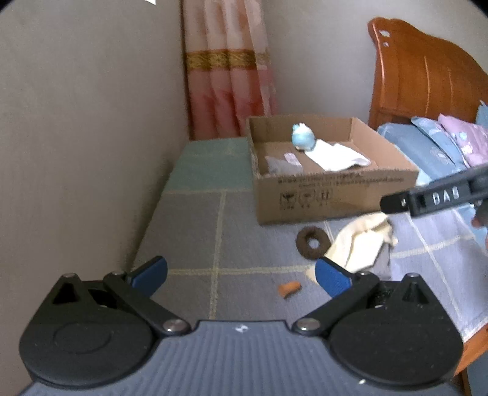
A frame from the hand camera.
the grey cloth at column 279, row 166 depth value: 0.348 m
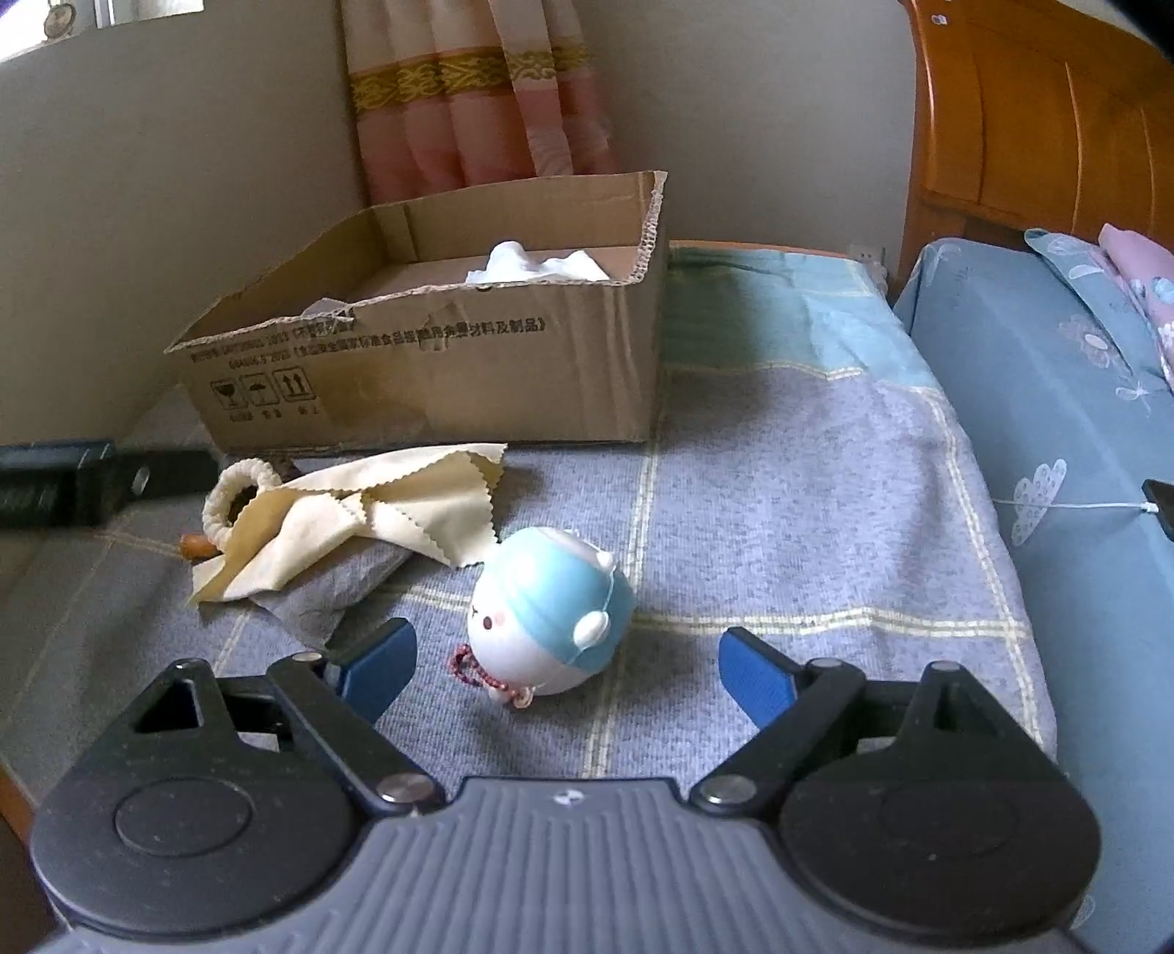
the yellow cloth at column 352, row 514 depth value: 0.198 m
